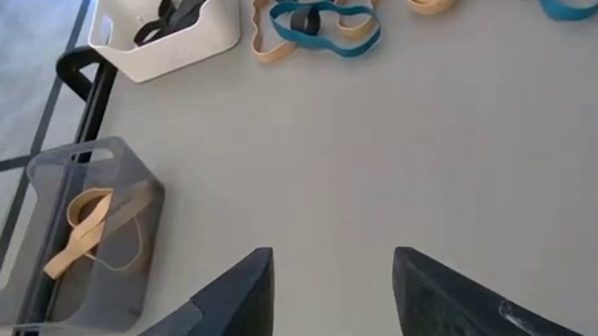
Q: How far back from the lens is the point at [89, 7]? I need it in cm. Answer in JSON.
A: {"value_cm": 258.6}
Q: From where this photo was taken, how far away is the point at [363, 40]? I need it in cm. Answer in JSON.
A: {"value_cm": 50.8}
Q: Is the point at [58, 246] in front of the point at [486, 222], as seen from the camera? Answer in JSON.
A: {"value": false}
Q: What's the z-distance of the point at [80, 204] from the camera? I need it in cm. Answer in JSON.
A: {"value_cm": 50.0}
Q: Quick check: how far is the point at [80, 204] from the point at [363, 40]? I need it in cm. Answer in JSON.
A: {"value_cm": 39.4}
